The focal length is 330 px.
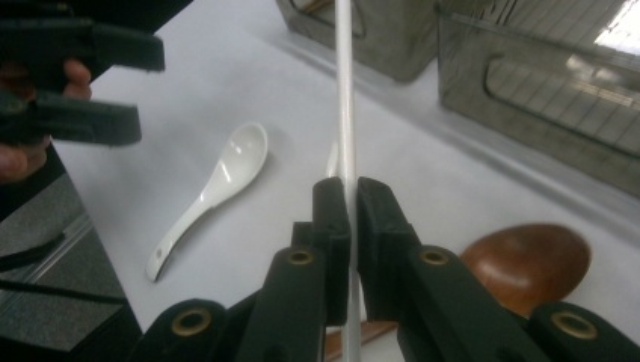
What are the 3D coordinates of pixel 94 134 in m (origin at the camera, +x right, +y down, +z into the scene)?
(-0.113, -0.023, 0.163)

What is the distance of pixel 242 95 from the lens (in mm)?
295

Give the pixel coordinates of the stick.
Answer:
[346, 113]

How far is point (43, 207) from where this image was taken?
50.91 inches

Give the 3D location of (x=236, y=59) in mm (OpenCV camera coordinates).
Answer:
(-82, -119, 321)

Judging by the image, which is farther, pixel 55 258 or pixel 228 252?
pixel 55 258

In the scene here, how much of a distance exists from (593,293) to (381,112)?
160 millimetres

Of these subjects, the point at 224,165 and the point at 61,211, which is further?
the point at 61,211

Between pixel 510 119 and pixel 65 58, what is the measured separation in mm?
271

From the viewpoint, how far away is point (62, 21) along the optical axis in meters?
0.196

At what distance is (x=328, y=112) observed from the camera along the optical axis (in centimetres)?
25.6

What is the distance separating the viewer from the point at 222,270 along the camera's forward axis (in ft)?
0.724

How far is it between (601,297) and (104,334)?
432mm

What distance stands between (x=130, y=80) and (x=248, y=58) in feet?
0.476

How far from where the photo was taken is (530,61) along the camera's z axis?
0.147 metres

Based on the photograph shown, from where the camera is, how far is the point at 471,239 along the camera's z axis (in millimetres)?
184

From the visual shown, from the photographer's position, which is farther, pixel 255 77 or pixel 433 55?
pixel 255 77

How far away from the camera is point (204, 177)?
264 millimetres
